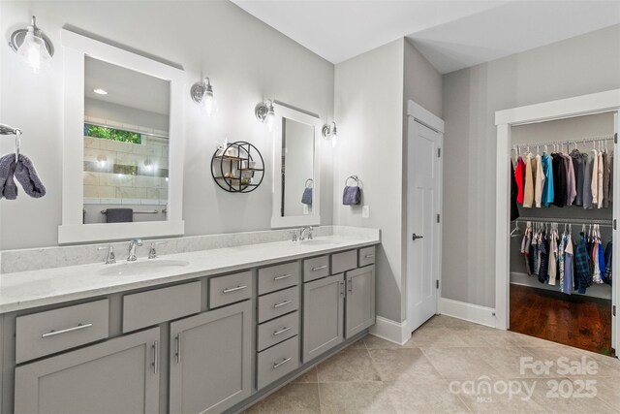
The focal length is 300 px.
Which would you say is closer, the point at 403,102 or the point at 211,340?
the point at 211,340

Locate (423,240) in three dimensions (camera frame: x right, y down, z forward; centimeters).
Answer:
(116, 35, 308)

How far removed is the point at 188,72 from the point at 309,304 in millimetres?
1810

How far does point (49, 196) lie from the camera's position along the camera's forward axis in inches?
60.2

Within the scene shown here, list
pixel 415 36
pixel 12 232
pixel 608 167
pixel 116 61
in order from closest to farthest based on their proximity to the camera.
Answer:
pixel 12 232
pixel 116 61
pixel 415 36
pixel 608 167

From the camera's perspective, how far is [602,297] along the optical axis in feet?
12.4

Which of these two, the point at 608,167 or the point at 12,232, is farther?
the point at 608,167

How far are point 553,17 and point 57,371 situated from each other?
3.81 metres

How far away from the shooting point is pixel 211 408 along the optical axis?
5.10 ft

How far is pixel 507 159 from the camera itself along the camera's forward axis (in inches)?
117

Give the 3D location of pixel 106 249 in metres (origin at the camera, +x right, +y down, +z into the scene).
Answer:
(-1.13, 0.24, 1.67)

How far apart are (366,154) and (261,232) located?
1273 millimetres

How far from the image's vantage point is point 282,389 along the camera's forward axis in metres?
2.02

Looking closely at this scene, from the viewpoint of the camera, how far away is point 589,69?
2629 mm

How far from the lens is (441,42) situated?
109 inches

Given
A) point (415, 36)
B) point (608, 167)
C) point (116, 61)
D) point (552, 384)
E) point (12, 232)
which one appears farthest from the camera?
point (608, 167)

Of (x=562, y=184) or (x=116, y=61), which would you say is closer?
(x=116, y=61)

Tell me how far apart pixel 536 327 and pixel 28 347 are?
3.89 meters

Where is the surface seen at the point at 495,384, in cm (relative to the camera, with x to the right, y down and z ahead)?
(128, 122, 208)

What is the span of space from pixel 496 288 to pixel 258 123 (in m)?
2.80

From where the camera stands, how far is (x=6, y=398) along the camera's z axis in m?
1.03

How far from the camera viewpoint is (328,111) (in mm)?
3158

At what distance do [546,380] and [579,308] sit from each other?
212 centimetres
